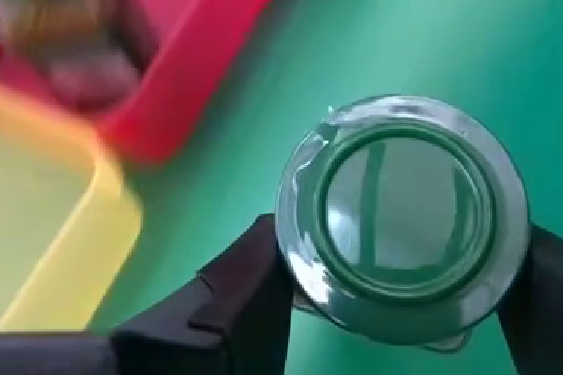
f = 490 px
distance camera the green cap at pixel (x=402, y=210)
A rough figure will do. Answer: Around 3 in
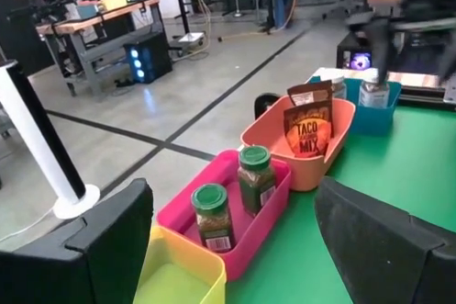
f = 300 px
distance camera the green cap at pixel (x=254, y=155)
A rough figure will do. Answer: Around 16 in
